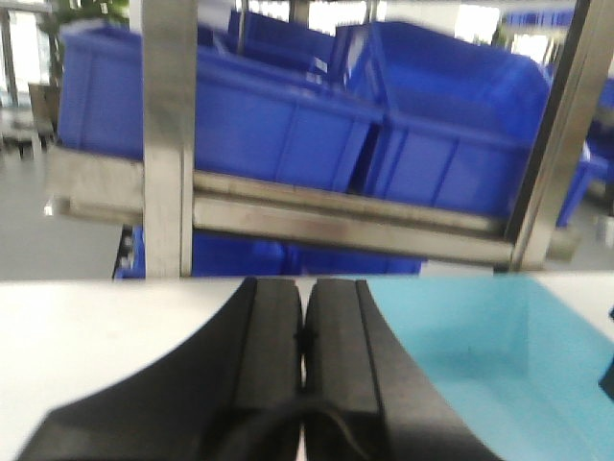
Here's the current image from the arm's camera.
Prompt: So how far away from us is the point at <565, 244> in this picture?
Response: 89.8 centimeters

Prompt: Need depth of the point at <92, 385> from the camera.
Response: 47.2 centimeters

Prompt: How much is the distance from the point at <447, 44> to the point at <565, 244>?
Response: 47.9 centimeters

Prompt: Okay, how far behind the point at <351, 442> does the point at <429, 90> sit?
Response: 100.5 centimeters

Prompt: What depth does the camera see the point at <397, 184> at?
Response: 79.7 centimeters

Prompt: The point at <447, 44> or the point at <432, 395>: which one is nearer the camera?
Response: The point at <432, 395>

